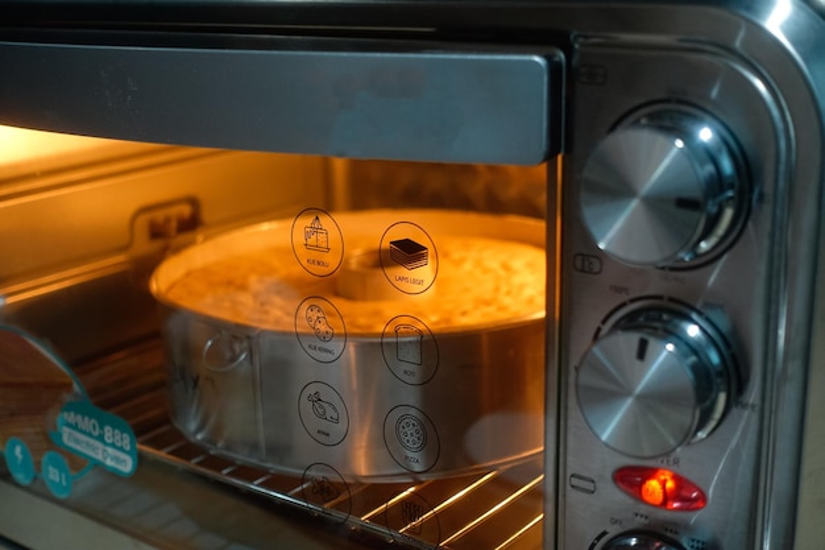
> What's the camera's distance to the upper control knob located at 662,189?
45.5 centimetres
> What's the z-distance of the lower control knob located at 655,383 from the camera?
47.1 centimetres
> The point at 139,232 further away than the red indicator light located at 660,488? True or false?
True
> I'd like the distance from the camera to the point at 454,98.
49.6 centimetres
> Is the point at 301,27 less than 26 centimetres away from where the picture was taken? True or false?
False
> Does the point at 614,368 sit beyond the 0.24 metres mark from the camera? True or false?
True
